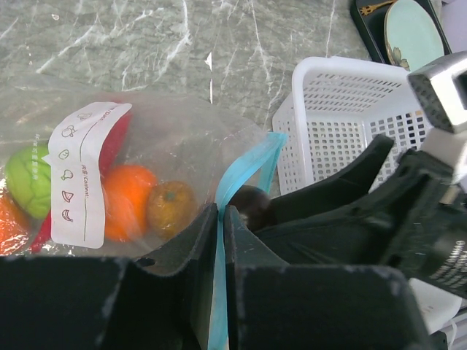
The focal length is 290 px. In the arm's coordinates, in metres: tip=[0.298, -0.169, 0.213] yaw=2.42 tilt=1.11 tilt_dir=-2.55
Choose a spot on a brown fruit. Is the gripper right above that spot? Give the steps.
Brown fruit: at (171, 207)
Going straight down, the gripper lands at: (166, 215)
Offset right in the image ≈ 0.004 m
Offset up in the image ≈ 0.008 m
Image right, in the arm's axes = (cos(yaw), sin(yaw)) = (cos(2.42), sin(2.42)) = (-0.751, 0.661)
Image up, in the arm's axes = (-sin(yaw), cos(yaw)) = (-0.661, -0.751)
Move = offset right · image right + offset up · image up = 0.004 · (-0.751, 0.661) + 0.008 · (-0.661, -0.751) = (-0.008, -0.003) m
New position = tip + move = (0.298, -0.169) + (-0.008, -0.003) = (0.290, -0.172) m
Length of the move = √((-0.008)² + (-0.003)²) = 0.009 m
Lined up (within 0.02 m)? 0.009 < 0.02, so yes
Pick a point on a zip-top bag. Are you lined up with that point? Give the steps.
Zip-top bag: at (183, 138)
Going straight down, the gripper lands at: (166, 215)
Offset right in the image ≈ 0.039 m
Offset up in the image ≈ 0.097 m
Image right, in the arm's axes = (cos(yaw), sin(yaw)) = (cos(2.42), sin(2.42)) = (-0.751, 0.661)
Image up, in the arm's axes = (-sin(yaw), cos(yaw)) = (-0.661, -0.751)
Move = offset right · image right + offset up · image up = 0.039 · (-0.751, 0.661) + 0.097 · (-0.661, -0.751) = (-0.093, -0.047) m
New position = tip + move = (0.298, -0.169) + (-0.093, -0.047) = (0.205, -0.216) m
Length of the move = √((-0.093)² + (-0.047)²) = 0.104 m
Lined up (within 0.02 m)? 0.104 ≥ 0.02, so no
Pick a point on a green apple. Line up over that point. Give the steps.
Green apple: at (29, 178)
Going straight down, the gripper lands at: (166, 215)
Offset right in the image ≈ -0.106 m
Offset up in the image ≈ 0.028 m
Image right, in the arm's axes = (cos(yaw), sin(yaw)) = (cos(2.42), sin(2.42)) = (-0.751, 0.661)
Image up, in the arm's axes = (-sin(yaw), cos(yaw)) = (-0.661, -0.751)
Move = offset right · image right + offset up · image up = -0.106 · (-0.751, 0.661) + 0.028 · (-0.661, -0.751) = (0.061, -0.091) m
New position = tip + move = (0.298, -0.169) + (0.061, -0.091) = (0.359, -0.260) m
Length of the move = √(0.061² + (-0.091)²) = 0.110 m
Lined up before moving (within 0.02 m)? 0.110 ≥ 0.02, so no
